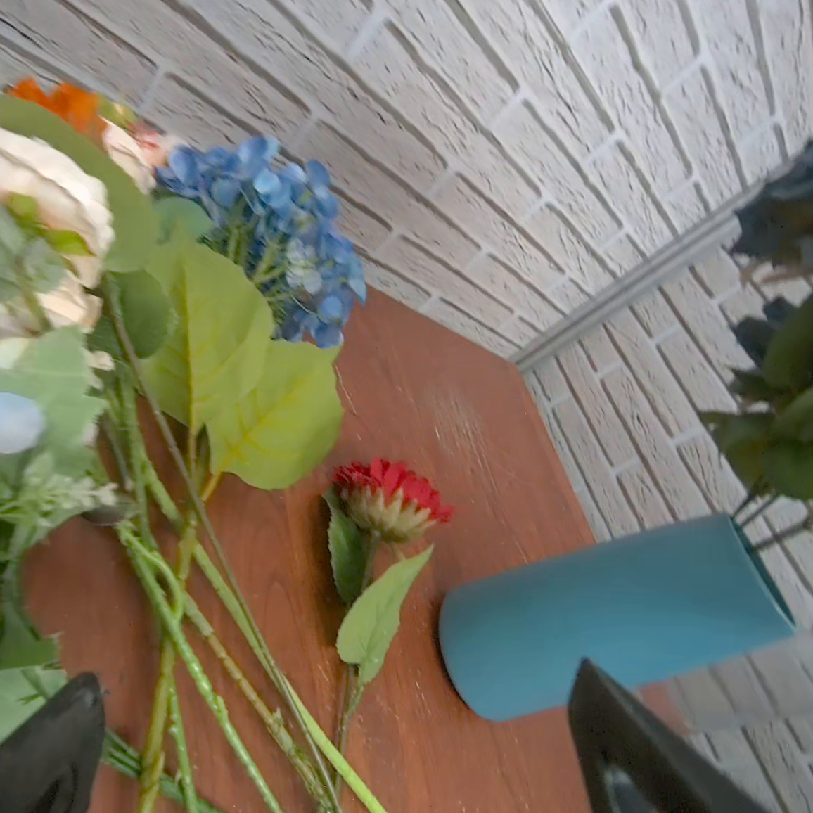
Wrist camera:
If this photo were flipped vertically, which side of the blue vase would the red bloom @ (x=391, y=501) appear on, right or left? left
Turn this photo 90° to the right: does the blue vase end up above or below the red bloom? below
